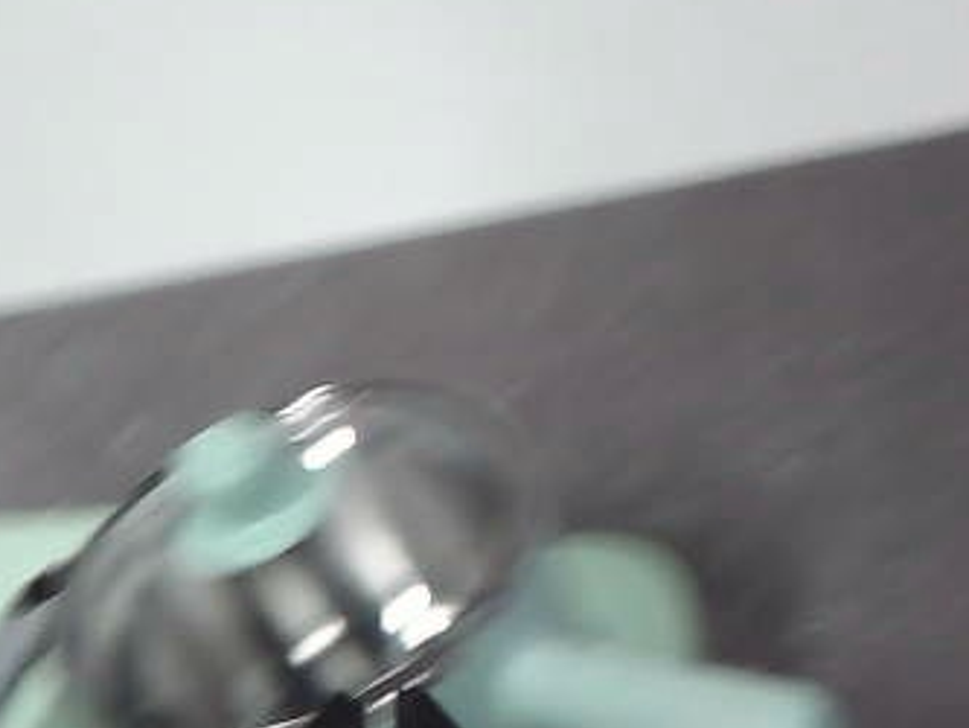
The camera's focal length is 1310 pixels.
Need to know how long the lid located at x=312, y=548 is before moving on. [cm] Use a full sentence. The actual length of the lid located at x=312, y=548 is close to 15.2 centimeters.
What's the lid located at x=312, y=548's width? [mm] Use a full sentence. To fit around the lid located at x=312, y=548, the fingers should spread 90 millimeters.
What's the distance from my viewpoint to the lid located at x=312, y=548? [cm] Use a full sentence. The lid located at x=312, y=548 sits 37.7 centimeters from the camera.
